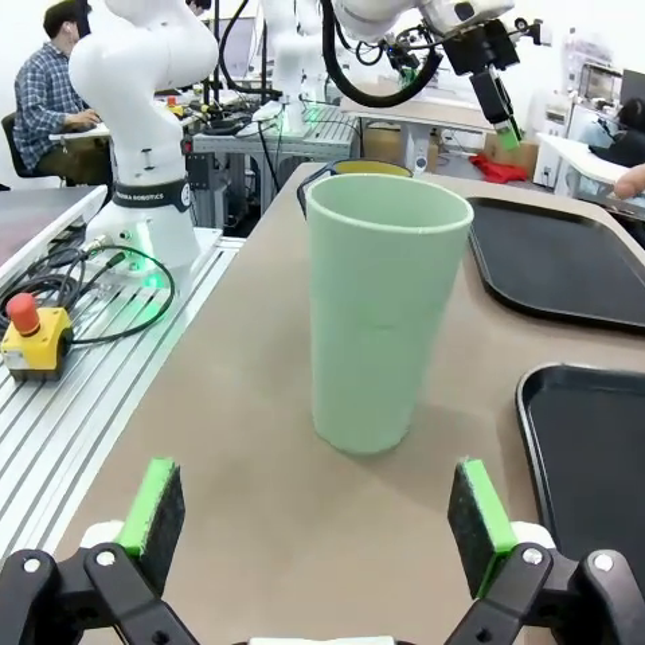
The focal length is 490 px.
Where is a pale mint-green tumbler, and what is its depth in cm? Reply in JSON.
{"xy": [387, 235], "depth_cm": 21.6}
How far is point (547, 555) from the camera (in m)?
0.086
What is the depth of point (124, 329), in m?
0.644
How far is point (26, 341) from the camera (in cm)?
51.7
